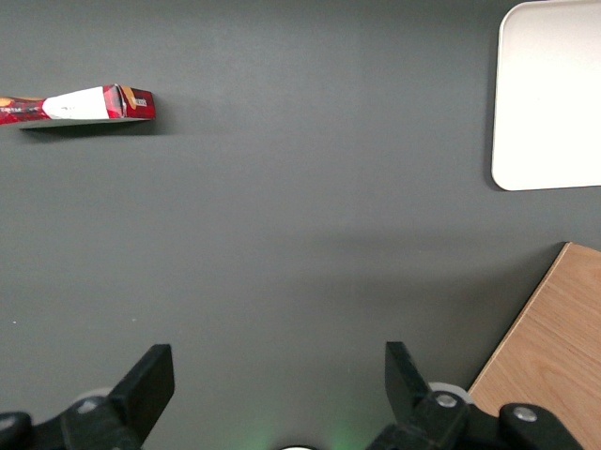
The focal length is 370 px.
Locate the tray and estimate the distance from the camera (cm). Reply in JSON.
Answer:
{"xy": [549, 93], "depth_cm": 53.9}

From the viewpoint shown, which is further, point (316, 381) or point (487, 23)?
point (316, 381)

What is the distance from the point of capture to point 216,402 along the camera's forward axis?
0.676 metres

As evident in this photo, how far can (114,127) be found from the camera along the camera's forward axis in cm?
55.9

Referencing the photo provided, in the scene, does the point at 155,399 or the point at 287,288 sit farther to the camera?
the point at 287,288

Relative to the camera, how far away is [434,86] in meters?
0.541

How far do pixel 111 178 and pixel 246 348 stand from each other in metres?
0.365

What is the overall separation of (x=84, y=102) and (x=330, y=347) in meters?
0.525

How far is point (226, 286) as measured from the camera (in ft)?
2.035

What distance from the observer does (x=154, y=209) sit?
0.589 m

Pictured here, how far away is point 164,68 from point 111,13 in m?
0.103

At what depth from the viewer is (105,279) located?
0.620 meters

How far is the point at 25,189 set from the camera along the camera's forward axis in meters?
0.583

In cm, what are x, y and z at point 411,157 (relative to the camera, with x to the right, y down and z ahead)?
(16.9, -11.4, 56.6)

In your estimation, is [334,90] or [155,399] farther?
[334,90]

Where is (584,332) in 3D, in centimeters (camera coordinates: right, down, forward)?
(39.4, 14.4, 50.7)

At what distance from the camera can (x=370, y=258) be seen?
606mm

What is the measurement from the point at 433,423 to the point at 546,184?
0.605 metres
